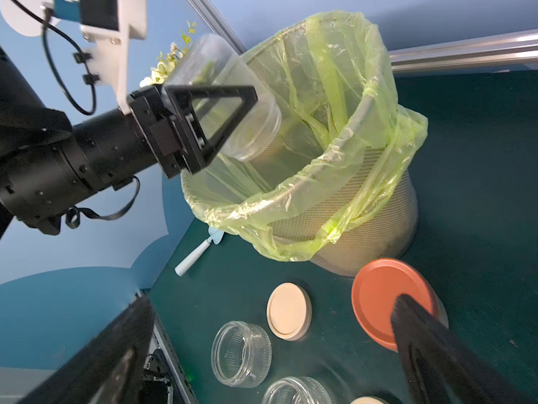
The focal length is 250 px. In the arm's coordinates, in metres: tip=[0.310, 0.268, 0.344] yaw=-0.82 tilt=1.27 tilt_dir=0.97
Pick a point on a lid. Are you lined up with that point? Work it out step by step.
Lid: at (388, 277)
Where the gripper would land, going straight down: (428, 385)
Error right in the picture ≈ 0.009 m, ignoring height (the point only appears left of the landing spot because of the viewpoint)
Error up in the picture ≈ 0.080 m
Picture right, in the arm's axes = (cos(yaw), sin(yaw)) = (cos(-0.82), sin(-0.82)) = (0.682, -0.731)
Picture up, in the arm's axes = (-sin(yaw), cos(yaw)) = (0.731, 0.682)
Move = error right × picture right + error up × picture up = 0.009 × (0.682, -0.731) + 0.080 × (0.731, 0.682) = (0.065, 0.048) m
Target = tip + move = (0.310, 0.268) + (0.065, 0.048) = (0.375, 0.316) m
Length of the move = √(0.065² + 0.048²) = 0.081 m
Lined up (within 0.02 m)? 0.081 ≥ 0.02, so no
